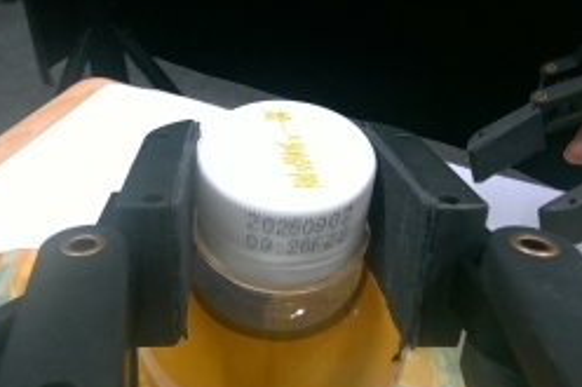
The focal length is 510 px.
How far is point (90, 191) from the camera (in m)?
0.391
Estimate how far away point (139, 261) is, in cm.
8.0
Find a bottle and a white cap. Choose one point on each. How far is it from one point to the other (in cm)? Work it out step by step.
Bottle: pixel (275, 381), depth ≈ 9.8 cm
White cap: pixel (282, 153), depth ≈ 9.7 cm
Difference in the image plane ≈ 4.4 cm
Depth difference = 9.8 - 9.7 = 0.1 cm
Distance = sqrt(difference in the image plane^2 + depth difference^2) = sqrt(4.4^2 + 0.1^2) = 4.4 cm
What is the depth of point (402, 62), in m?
1.105
